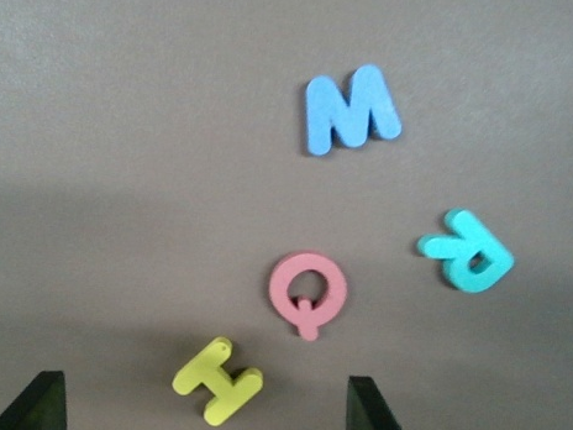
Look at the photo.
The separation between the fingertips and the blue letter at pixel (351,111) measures 123 mm.
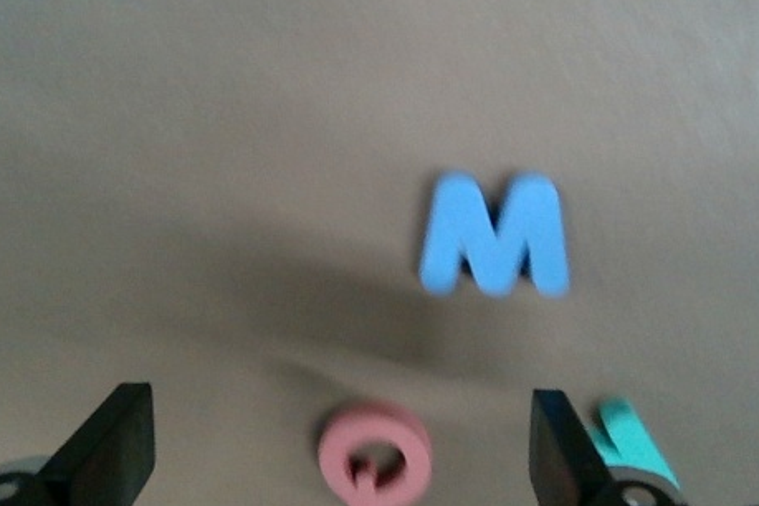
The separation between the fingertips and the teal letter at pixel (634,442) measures 82 mm.
